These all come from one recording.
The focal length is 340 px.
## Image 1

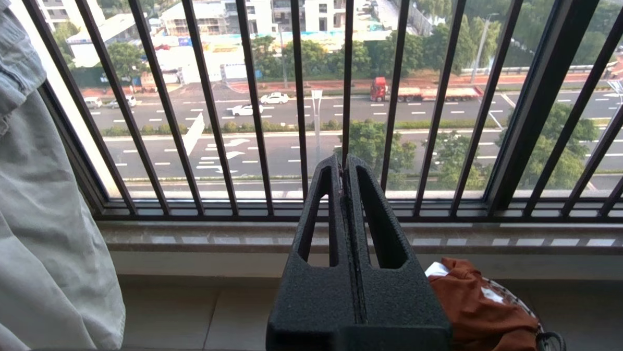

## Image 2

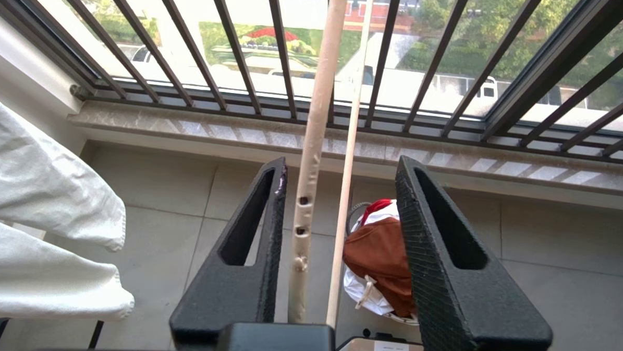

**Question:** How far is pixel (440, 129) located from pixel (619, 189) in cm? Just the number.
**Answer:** 60.1

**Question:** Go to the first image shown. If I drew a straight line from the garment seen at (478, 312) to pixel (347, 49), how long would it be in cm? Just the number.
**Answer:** 69.3

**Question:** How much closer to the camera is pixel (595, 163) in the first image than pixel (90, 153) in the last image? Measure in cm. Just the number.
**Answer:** 46.1

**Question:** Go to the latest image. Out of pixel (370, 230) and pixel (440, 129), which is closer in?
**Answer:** pixel (370, 230)

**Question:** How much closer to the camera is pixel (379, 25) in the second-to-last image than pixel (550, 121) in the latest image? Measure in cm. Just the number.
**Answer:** 15.1

